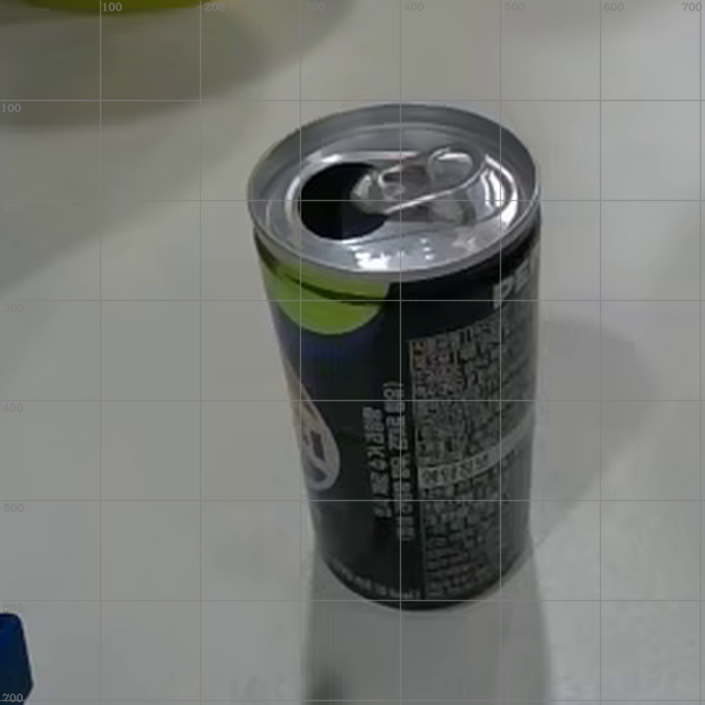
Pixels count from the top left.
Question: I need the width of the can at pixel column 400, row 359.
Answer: 4.9 cm

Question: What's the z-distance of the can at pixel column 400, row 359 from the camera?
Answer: 17.9 cm

